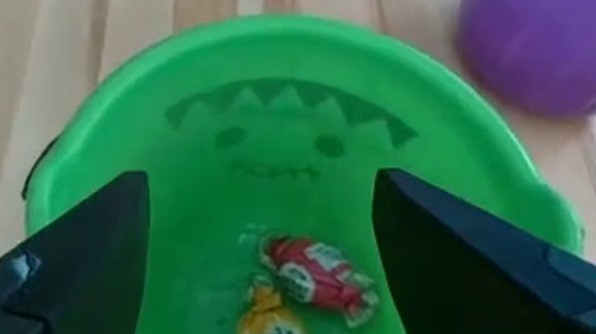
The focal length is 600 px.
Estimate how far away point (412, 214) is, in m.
0.091
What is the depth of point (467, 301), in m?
0.077
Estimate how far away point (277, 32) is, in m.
0.230
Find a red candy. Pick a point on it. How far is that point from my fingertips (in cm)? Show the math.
Where the fingertips would meet: at (280, 202), depth ≈ 10.9 cm
Red candy: at (316, 272), depth ≈ 28.6 cm
Ahead = object depth - fingertip depth = 28.6 - 10.9 = 17.7 cm
Right of the fingertips ≈ 3.5 cm
Down from the fingertips ≈ 6.3 cm
Total distance = sqrt(ahead^2 + right^2 + down^2) = sqrt(17.7^2 + 3.5^2 + 6.3^2) = 19.1 cm
